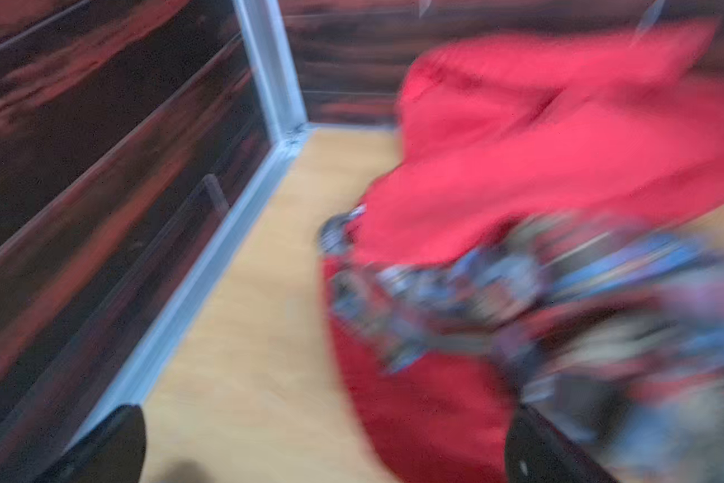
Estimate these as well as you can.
State the gripper-frame displacement from the fingertips to the plain red cloth at [544, 124]. No need to be exact.
Answer: right 20 cm, up 0 cm and forward 26 cm
